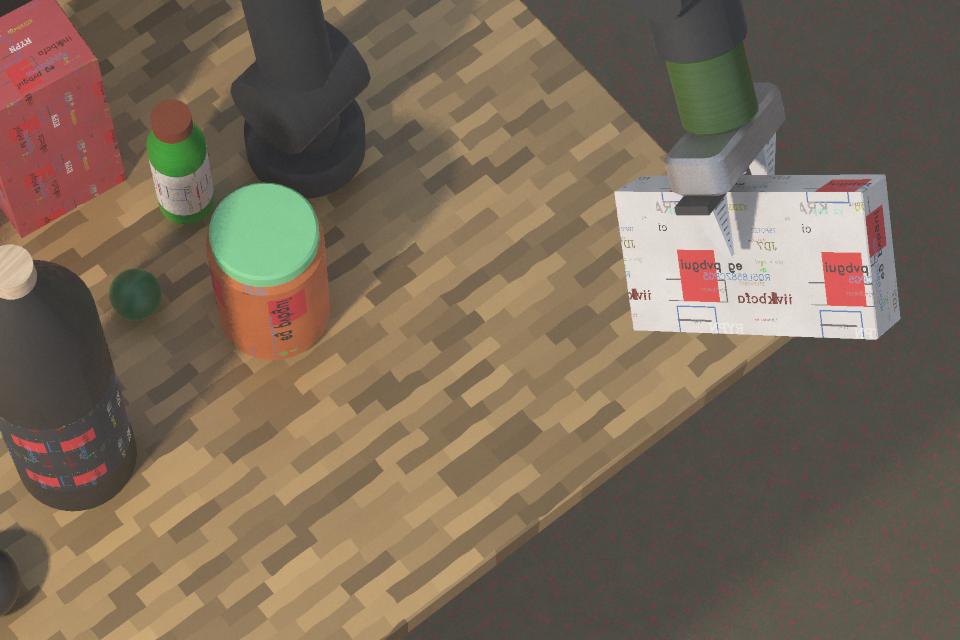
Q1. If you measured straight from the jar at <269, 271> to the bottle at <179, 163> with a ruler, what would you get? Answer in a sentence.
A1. The estimated distance from the bottle at <179, 163> to the jar at <269, 271> is 0.5 ft.

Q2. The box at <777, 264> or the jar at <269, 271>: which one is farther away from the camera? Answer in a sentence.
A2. For the box at <777, 264> versus the jar at <269, 271>, the deeper object is the jar.

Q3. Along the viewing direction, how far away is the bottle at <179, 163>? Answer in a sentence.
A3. From the viewpoint of this photo, the bottle at <179, 163> is 5.5 ft away.

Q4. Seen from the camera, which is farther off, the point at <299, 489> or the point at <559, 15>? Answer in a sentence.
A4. Of the pair the point at <299, 489> and the point at <559, 15>, the one farther out is the point at <559, 15>.

